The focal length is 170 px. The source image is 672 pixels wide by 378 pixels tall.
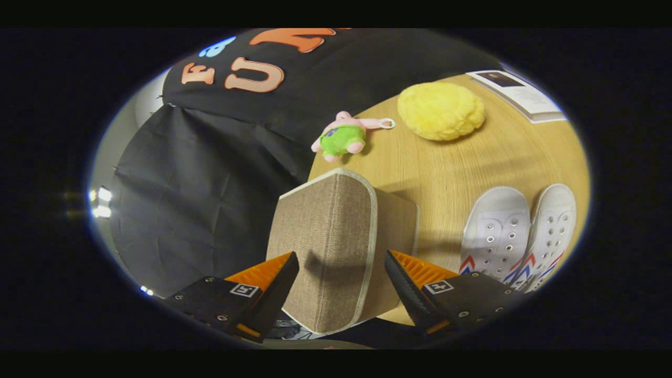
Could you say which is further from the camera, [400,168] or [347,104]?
[347,104]

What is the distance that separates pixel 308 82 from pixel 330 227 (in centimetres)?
64.1

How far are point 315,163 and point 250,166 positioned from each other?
0.45 m

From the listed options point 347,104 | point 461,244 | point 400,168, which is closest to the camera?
point 461,244

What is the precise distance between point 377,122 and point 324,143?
156 mm

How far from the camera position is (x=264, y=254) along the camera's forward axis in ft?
2.78

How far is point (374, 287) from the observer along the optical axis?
16.8 centimetres

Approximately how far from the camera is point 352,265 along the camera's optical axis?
0.486 ft

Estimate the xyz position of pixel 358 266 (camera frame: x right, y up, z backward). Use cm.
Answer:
(1.8, -7.8, -15.2)

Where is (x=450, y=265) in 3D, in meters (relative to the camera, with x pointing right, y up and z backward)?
(0.153, -0.111, -0.185)

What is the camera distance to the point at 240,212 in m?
0.80

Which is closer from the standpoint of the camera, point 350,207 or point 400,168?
point 350,207

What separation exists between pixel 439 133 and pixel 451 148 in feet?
0.18

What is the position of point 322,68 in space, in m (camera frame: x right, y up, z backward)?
(-0.063, 0.504, -0.432)

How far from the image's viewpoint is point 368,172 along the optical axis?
40.8cm

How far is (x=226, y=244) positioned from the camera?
716 mm

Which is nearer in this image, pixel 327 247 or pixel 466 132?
pixel 327 247

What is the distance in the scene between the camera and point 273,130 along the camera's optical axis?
863 mm

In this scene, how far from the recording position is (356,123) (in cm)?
41.8

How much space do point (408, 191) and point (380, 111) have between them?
0.32m

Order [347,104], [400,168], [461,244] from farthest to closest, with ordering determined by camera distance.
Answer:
1. [347,104]
2. [400,168]
3. [461,244]

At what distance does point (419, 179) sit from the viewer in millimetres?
283

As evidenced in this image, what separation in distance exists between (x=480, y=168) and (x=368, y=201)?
0.19 meters
